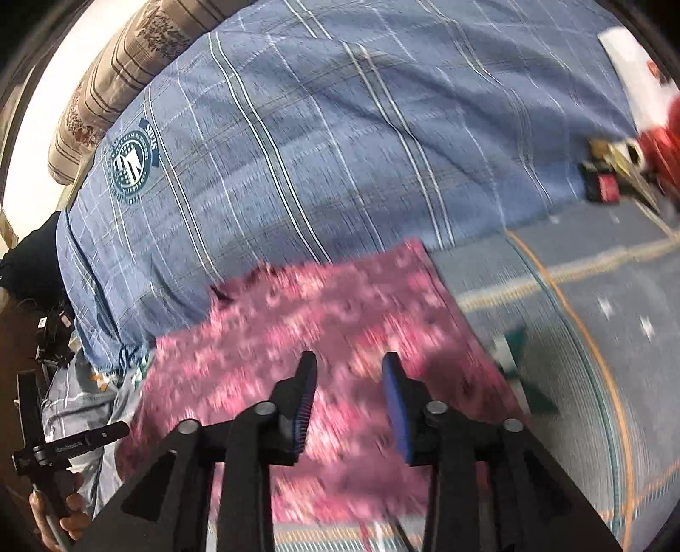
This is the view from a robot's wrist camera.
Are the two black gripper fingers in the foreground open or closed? Open, with a gap between them
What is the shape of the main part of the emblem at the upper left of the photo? The main part of the emblem is round.
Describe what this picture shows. A black two-fingered gripper reaches toward a pinkish-purple floral cloth lying on a striped blue-grey cover, with a large blue plaid fabric behind it and some small clutter at the right.
Depth reading at the blue plaid duvet at (318, 128)? ~9.6 inches.
